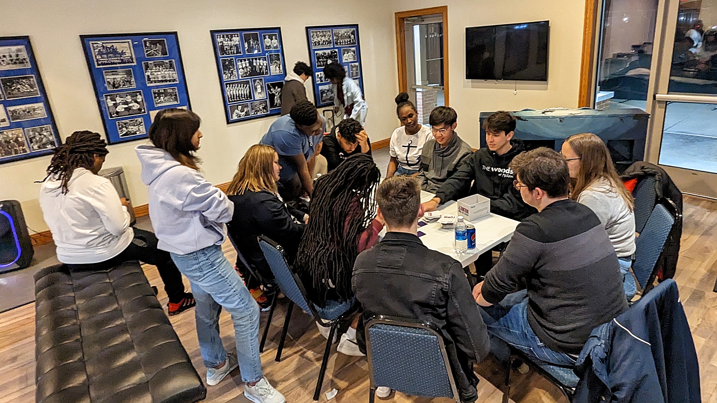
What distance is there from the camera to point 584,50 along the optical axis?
189 inches

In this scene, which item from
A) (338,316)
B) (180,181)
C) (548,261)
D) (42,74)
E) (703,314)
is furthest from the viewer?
(42,74)

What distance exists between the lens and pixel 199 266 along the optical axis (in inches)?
76.8

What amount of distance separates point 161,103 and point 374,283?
4.19 meters

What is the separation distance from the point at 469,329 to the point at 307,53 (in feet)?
16.7

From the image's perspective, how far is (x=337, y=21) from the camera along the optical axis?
6078 millimetres

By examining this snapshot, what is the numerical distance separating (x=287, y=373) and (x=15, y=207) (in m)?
3.09

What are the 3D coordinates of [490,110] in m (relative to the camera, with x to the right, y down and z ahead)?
(1.82, -1.26, 5.88)

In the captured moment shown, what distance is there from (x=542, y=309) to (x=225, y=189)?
439 cm

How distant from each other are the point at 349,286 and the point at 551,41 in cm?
442

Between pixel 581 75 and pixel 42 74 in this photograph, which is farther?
pixel 581 75

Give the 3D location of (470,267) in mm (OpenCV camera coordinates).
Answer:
(852, 500, 3238)

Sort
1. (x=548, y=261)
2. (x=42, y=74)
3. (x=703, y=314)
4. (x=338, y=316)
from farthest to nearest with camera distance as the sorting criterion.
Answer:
(x=42, y=74)
(x=703, y=314)
(x=338, y=316)
(x=548, y=261)

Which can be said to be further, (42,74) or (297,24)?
(297,24)

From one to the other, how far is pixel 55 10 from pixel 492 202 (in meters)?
4.33

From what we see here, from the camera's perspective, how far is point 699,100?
13.5ft

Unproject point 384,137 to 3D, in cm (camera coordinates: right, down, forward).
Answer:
(43, -107, 712)

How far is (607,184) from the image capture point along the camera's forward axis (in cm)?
204

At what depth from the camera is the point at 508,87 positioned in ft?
18.4

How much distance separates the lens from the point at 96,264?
100.0 inches

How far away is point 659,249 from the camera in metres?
1.96

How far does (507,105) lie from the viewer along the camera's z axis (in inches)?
224

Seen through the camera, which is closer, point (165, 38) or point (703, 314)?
point (703, 314)
